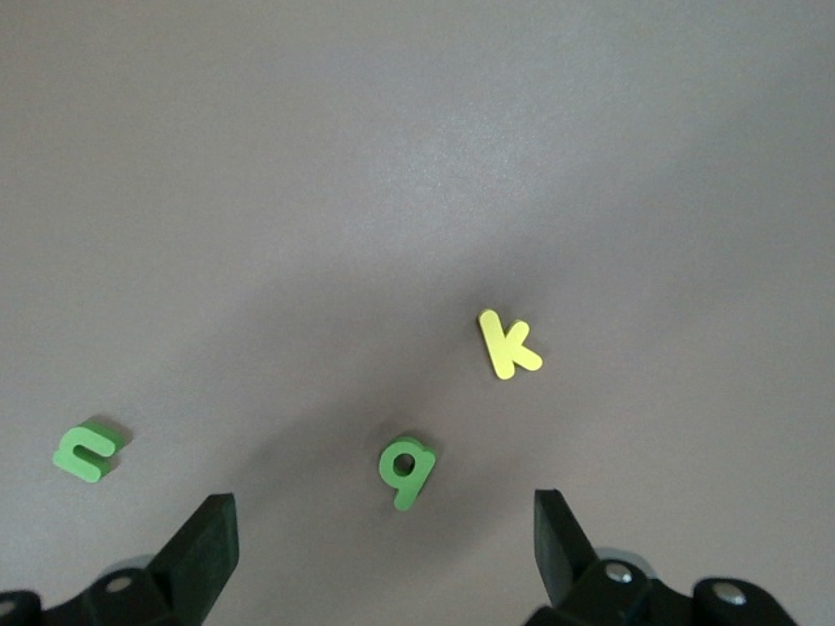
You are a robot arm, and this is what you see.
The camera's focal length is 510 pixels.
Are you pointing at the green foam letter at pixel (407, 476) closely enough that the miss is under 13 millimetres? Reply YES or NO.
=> NO.
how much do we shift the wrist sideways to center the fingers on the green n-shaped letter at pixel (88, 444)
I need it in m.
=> Something like 0.145 metres left.
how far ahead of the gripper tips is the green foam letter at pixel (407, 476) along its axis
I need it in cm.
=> The green foam letter at pixel (407, 476) is 7.3 centimetres ahead.
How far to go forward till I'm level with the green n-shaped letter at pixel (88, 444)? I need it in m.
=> Looks like 0.072 metres.
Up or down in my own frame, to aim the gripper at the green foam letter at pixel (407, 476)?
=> In gripper coordinates, pointing straight at the green foam letter at pixel (407, 476) requires the gripper to move down.
